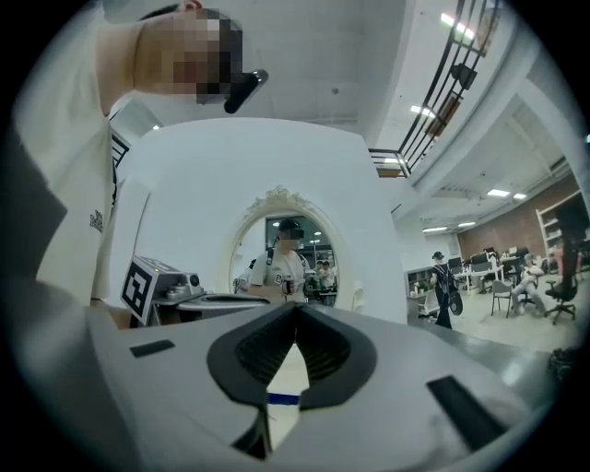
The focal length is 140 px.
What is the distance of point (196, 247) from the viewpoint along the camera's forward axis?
610mm

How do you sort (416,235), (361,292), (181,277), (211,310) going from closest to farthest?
1. (211,310)
2. (181,277)
3. (361,292)
4. (416,235)

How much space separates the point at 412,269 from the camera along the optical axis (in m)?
2.942

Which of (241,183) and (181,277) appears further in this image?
(241,183)

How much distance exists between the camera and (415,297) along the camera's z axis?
2463mm

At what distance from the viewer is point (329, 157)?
67.9 cm

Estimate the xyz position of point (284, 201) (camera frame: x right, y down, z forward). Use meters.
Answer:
(-0.046, -0.136, 0.589)

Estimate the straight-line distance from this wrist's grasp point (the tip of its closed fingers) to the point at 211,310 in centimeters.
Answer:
9.1

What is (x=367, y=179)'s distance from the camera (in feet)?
2.078

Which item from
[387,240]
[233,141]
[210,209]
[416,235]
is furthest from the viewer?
[416,235]

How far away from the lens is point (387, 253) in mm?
521

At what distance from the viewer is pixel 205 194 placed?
704 mm

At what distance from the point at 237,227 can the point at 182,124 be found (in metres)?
1.730

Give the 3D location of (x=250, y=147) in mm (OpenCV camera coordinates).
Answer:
(-284, -538, 778)

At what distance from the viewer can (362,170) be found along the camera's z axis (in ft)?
2.138

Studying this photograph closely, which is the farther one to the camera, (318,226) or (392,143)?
(392,143)

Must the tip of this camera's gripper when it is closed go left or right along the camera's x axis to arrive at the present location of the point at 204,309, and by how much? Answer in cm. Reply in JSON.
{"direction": "left", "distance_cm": 9.2}

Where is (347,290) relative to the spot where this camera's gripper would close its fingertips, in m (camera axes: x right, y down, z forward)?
(0.196, 0.158, 0.360)

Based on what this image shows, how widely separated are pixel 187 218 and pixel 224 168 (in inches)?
14.62

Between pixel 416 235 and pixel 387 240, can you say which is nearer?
pixel 387 240

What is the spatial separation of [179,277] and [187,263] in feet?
1.904

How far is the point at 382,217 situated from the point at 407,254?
368.0cm

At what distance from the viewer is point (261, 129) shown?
33.09 inches

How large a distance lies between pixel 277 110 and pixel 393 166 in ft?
12.173

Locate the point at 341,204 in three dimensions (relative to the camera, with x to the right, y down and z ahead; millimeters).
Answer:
(202, -125, 581)

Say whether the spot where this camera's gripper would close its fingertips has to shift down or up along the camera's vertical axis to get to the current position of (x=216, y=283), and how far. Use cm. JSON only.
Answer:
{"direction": "down", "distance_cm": 16.8}

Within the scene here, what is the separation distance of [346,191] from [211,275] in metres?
0.721
